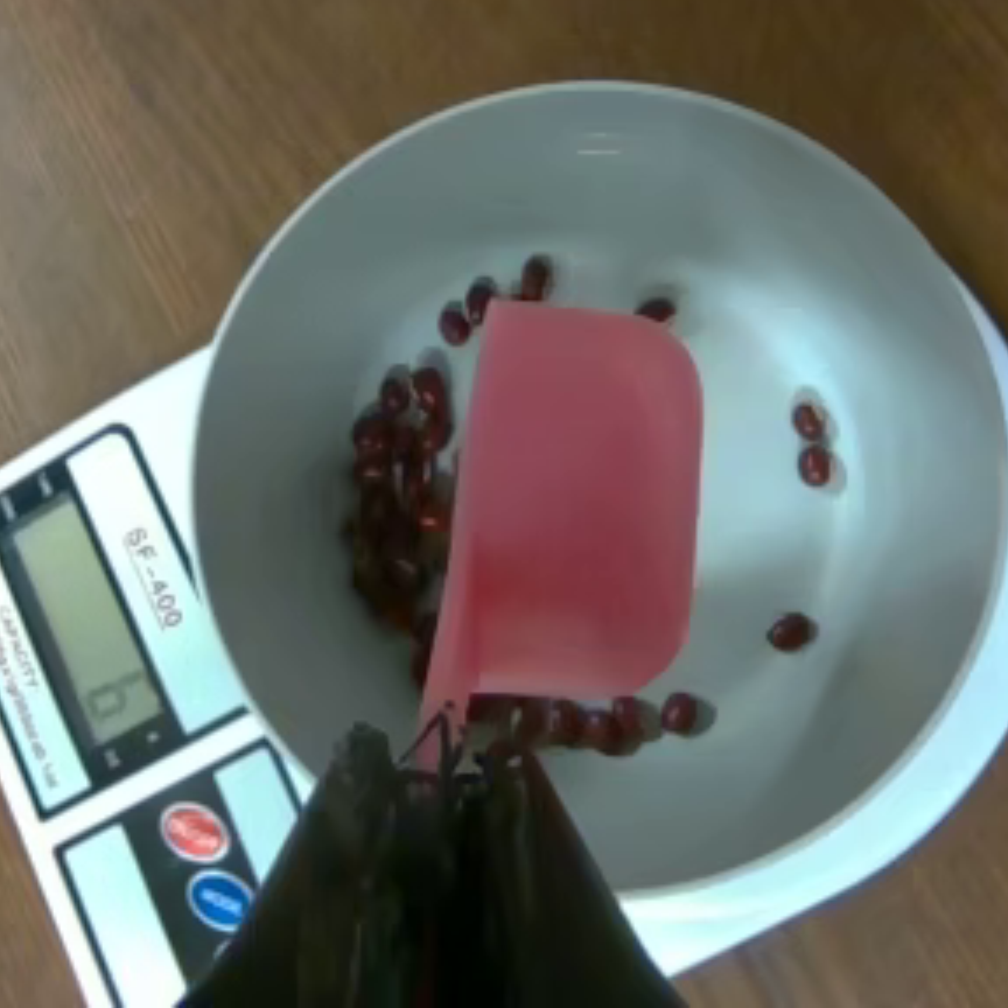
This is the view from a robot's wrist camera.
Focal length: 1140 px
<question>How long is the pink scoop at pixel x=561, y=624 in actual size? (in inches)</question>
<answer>~1.9 in</answer>
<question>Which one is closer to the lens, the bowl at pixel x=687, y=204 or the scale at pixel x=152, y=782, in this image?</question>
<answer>The bowl</answer>
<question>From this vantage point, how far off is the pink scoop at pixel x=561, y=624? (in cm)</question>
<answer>~13.4 cm</answer>
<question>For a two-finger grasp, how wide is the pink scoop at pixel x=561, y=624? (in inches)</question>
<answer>~1.1 in</answer>
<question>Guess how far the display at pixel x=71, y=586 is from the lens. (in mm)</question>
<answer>~244 mm</answer>
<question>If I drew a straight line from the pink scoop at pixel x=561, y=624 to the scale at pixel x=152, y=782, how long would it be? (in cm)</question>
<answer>~13.6 cm</answer>
